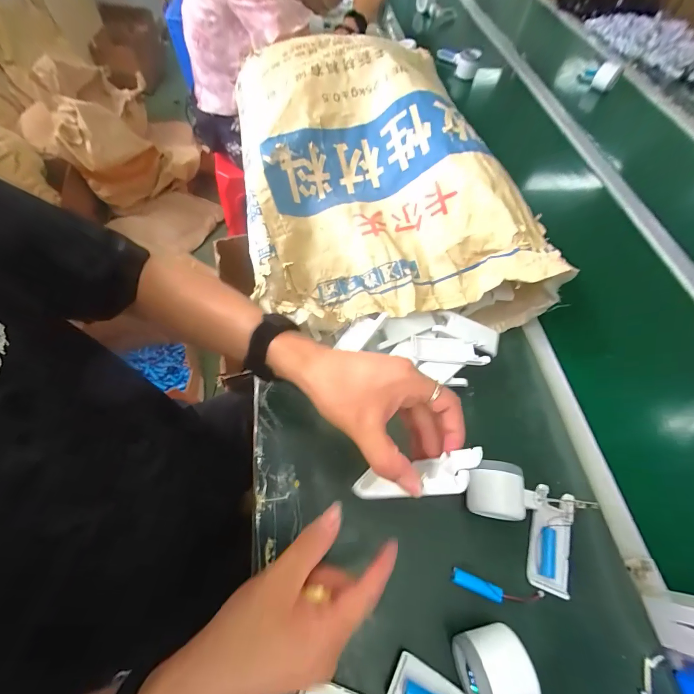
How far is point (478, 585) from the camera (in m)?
0.331
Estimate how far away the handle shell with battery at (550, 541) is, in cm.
35.4
